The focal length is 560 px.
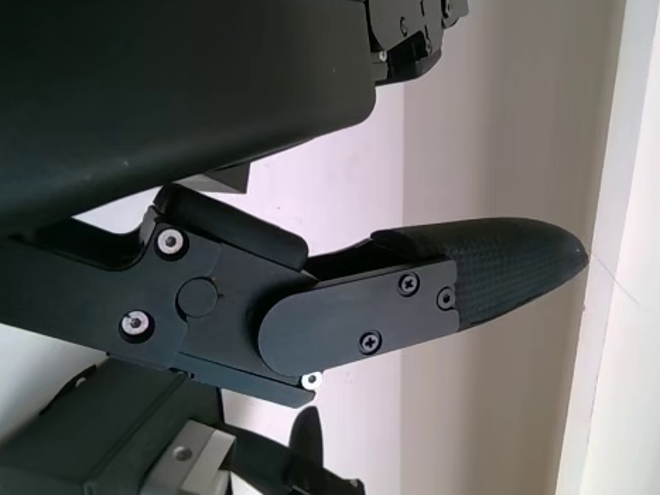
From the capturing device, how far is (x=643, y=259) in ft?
1.40

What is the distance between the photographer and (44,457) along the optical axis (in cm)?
15.4

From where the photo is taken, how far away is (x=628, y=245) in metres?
0.42

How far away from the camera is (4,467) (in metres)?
0.15

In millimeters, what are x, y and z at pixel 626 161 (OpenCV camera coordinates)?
(212, -61, 394)

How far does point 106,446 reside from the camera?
0.16 meters

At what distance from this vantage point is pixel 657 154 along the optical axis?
1.302 ft

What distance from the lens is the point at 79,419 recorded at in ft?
0.55

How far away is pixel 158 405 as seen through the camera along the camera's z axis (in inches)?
6.86

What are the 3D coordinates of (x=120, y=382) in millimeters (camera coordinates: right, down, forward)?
(-69, 45, 183)

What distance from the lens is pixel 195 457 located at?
18.1 cm
